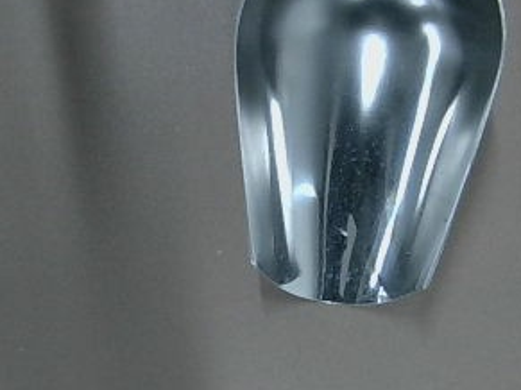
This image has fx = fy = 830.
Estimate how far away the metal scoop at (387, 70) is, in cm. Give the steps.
Actual span ≈ 9.7 cm
Endpoints: (235, 70), (500, 70)
Apparent span = 500 - 235 = 265 px
Depth = focal length · actual span / apparent span = 830 · 9.7 / 265 = 30.4 cm
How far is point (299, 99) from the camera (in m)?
0.309
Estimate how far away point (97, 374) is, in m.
0.343
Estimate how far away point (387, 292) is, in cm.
32.0
